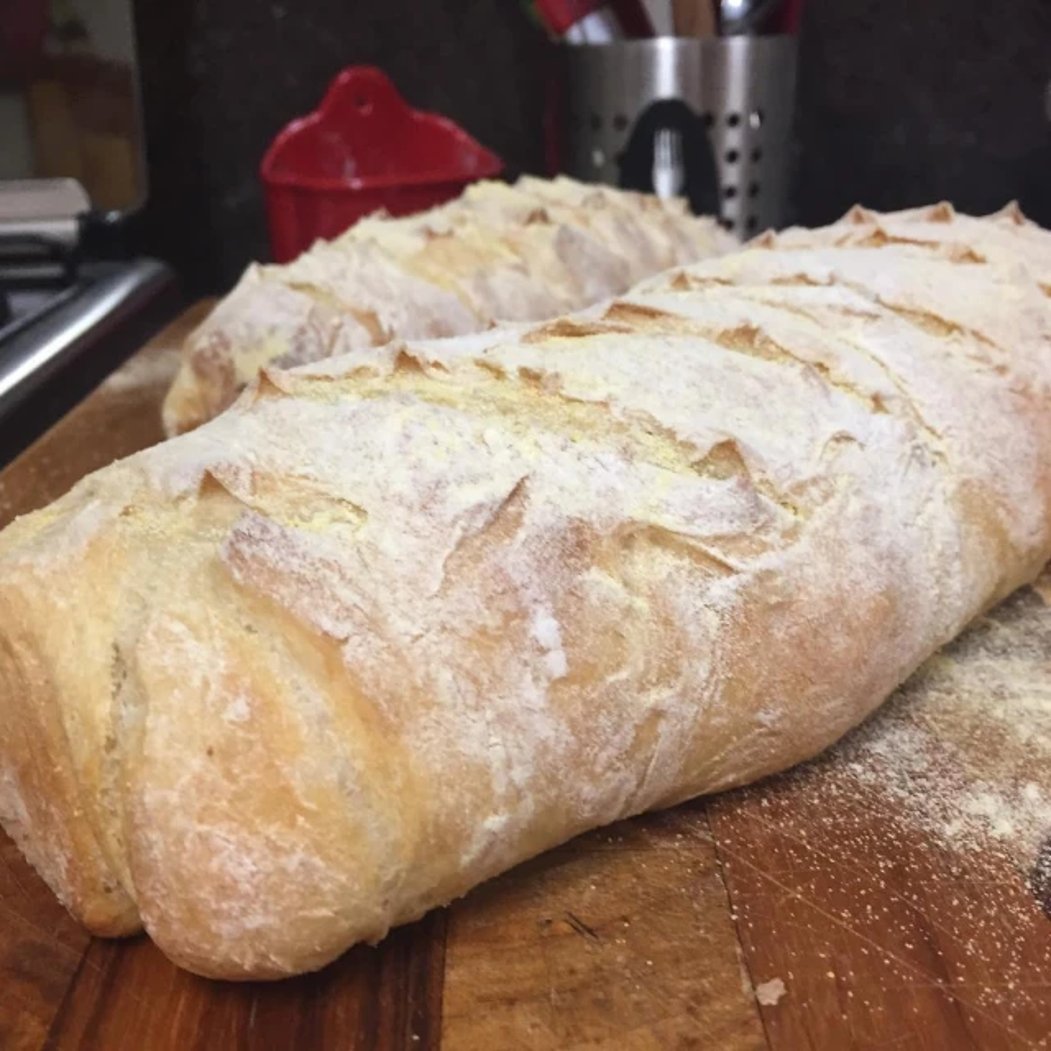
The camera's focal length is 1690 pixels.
1. Estimate the stainless steel utensil holder's real width, not how big it looks in the image.
12.3 centimeters.
2. What's the distance from my viewpoint to the stainless steel utensil holder?
88.1 centimeters.
